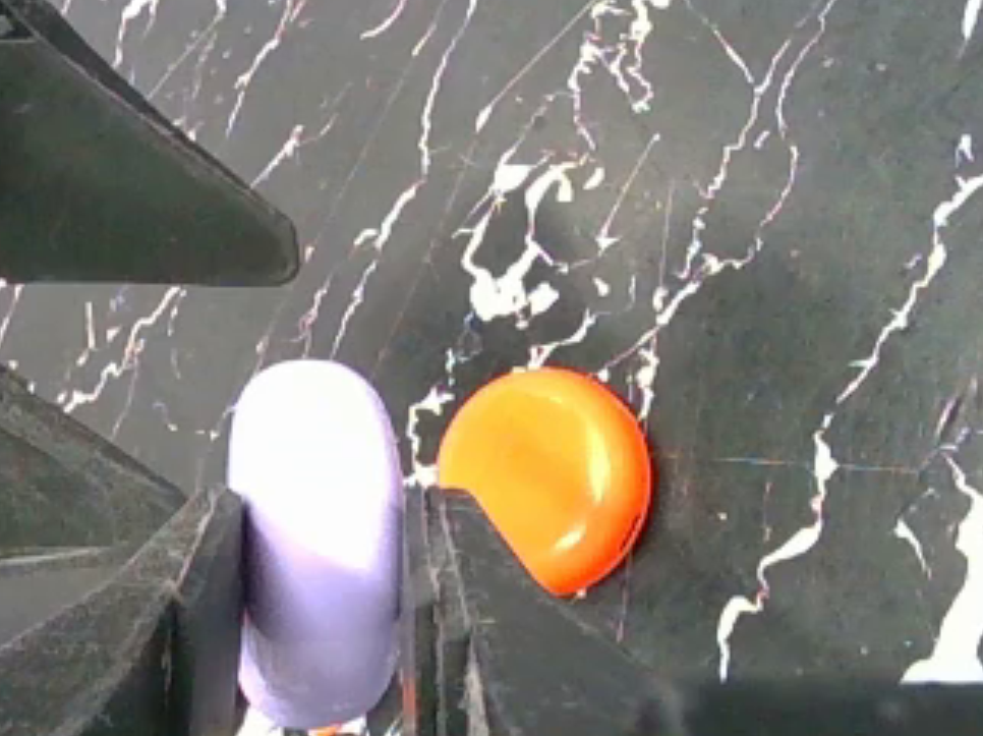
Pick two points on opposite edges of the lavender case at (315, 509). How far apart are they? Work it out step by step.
Actual size ≈ 4.7 cm
Edge pixels: (315, 361), (315, 731)
Size in the image = 731 − 361 = 370 px
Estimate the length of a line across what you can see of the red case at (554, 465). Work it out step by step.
Actual size ≈ 4.7 cm
Edge pixels: (476, 389), (634, 543)
Size in the image = √((634 − 476)² + (543 − 389)²) = 221 px
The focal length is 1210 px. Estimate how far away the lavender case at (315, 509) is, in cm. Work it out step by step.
Depth = focal length × actual size / size in the image = 1210 × 4.7 / 370 = 15.4 cm
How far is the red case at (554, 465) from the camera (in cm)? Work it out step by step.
Depth = focal length × actual size / size in the image = 1210 × 4.7 / 221 = 25.7 cm
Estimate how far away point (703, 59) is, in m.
0.27
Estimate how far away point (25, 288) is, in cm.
41.6
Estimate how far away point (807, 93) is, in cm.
25.4
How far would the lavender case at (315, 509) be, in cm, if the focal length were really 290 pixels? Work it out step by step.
Depth = focal length × actual size / size in the image = 290 × 4.7 / 370 = 3.7 cm
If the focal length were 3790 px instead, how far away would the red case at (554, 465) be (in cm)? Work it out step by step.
Depth = focal length × actual size / size in the image = 3790 × 4.7 / 221 = 80.6 cm
